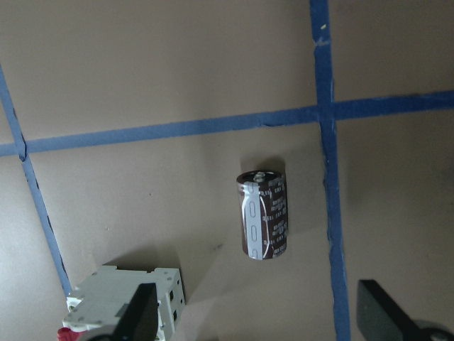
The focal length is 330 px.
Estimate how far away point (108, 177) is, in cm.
25.3
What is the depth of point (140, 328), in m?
0.118
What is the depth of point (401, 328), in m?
0.110
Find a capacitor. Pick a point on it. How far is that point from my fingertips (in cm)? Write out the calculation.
Where the fingertips would meet: pixel (254, 289), depth ~ 16.0 cm
Capacitor: pixel (262, 190), depth ~ 19.5 cm
Forward = object depth - fingertip depth = 19.5 - 16.0 = 3.5 cm
Right of the fingertips ~ 0.8 cm
Down from the fingertips ~ -4.7 cm
Straight-line distance = sqrt(forward**2 + right**2 + down**2) = sqrt(3.5**2 + 0.8**2 + (-4.7)**2) = 5.9 cm
